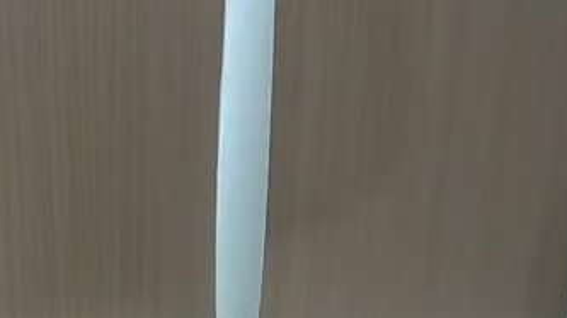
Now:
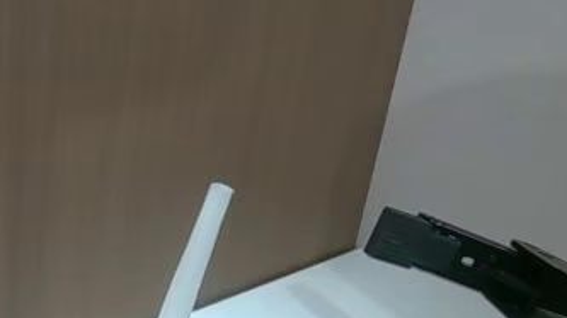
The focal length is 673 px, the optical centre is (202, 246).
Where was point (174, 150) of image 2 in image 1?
[352, 262]
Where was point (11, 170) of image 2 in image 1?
[182, 314]
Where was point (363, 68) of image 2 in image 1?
[559, 136]
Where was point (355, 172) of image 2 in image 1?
[558, 248]
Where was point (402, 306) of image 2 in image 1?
out of view
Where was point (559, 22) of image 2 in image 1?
out of view
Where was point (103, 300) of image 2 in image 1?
out of view
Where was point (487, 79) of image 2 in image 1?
out of view
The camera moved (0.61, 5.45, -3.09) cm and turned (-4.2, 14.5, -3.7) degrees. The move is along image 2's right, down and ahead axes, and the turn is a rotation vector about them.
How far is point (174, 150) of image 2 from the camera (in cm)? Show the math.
In image 1: (352, 262)
Lens distortion: small
With the camera's turn undone = (352, 262) rotated by (4.2, -14.5, 3.7) degrees = (180, 217)
Disparity in y = 217 − 150 = 67 px
Pixels from centre = 217 − 246 = -29 px
Depth = (focal length × move down − pixels from centre × move ahead) ÷ disparity = (673 × 5.45 − (-29) × (-3.09)) ÷ 67 = (3667.85 − 89.61) ÷ 67 = 3578.24 ÷ 67 = 53.4 cm
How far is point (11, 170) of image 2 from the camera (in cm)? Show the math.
In image 1: (182, 314)
Lens distortion: small
With the camera's turn undone = (182, 314) rotated by (4.2, -14.5, 3.7) degrees = (4, 259)
Disparity in y = 259 − 170 = 89 px
Pixels from centre = 259 − 246 = 13 px
Depth = (focal length × move down − pixels from centre × move ahead) ÷ disparity = (673 × 5.45 − 13 × (-3.09)) ÷ 89 = (3667.85 − (-40.17)) ÷ 89 = 3708.02 ÷ 89 = 41.7 cm
